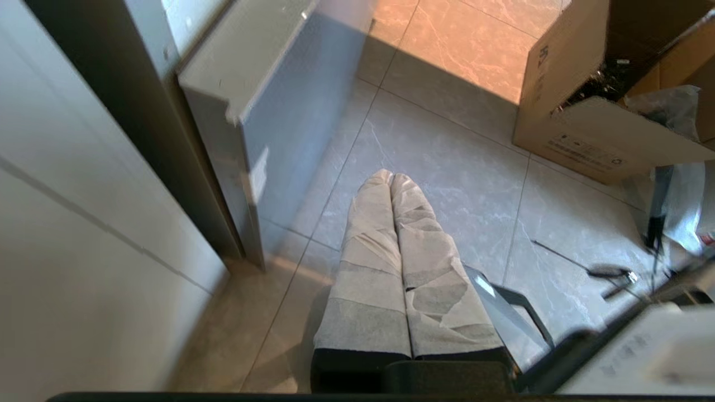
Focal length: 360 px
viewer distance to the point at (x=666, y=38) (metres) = 1.28
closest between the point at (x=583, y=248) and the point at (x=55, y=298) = point at (x=55, y=298)
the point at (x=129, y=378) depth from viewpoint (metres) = 0.56
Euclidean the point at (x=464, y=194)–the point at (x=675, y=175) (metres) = 0.82
